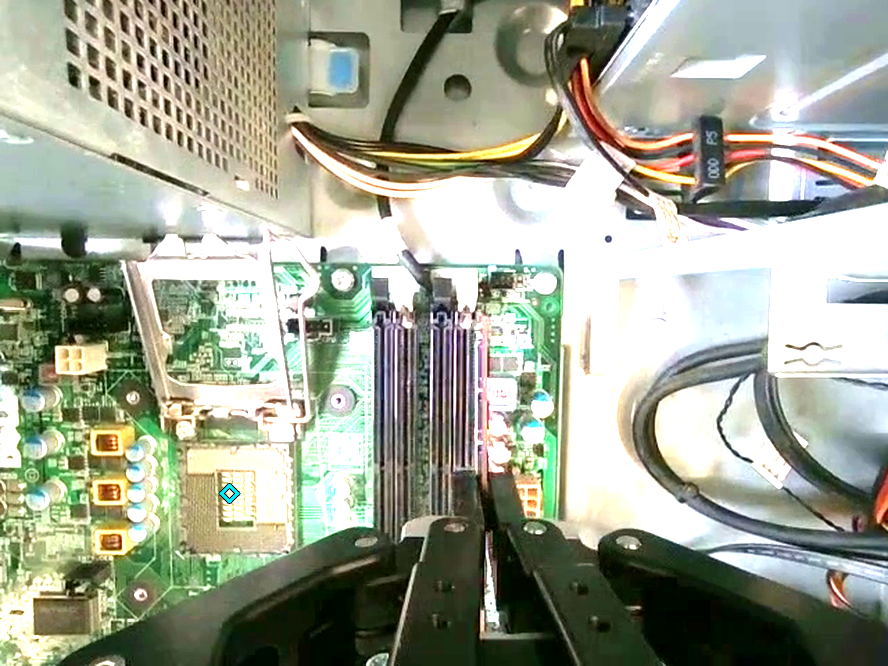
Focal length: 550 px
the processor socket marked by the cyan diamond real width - 4.0 centimetres
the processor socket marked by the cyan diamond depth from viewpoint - 20.0 centimetres
